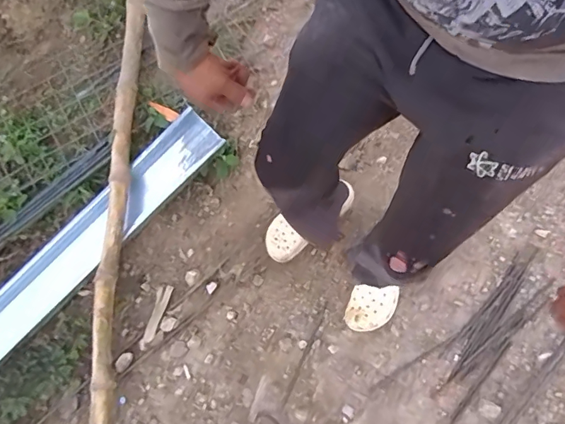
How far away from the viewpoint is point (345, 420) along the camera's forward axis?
1045 mm

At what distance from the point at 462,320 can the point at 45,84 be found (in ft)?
4.246

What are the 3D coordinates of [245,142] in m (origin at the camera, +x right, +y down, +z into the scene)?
(-0.107, -0.202, 1.279)

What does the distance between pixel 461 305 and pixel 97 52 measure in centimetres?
121.3

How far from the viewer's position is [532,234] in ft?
3.440

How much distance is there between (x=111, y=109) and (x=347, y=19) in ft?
2.966

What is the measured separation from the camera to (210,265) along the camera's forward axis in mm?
1229

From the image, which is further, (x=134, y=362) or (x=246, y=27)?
(x=246, y=27)

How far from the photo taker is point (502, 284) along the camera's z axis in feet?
3.443

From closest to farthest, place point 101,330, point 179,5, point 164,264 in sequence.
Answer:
point 179,5 → point 101,330 → point 164,264

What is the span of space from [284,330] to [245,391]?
177mm

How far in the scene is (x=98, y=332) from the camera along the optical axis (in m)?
1.115

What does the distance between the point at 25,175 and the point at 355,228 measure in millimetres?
917

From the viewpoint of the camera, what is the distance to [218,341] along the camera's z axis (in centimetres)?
116.9

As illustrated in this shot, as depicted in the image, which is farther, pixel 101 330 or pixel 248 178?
pixel 248 178

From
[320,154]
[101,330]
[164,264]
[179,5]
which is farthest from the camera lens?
[164,264]

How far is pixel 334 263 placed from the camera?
3.862 ft

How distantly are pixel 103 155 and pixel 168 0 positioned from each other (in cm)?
81.6

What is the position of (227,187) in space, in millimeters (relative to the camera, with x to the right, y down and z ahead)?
(-159, -70, 1272)

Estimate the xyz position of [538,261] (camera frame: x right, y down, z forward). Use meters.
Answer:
(0.601, 0.116, 1.037)

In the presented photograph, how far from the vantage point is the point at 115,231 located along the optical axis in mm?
1162

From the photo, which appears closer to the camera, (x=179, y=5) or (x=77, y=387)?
(x=179, y=5)

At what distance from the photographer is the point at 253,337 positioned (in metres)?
1.156
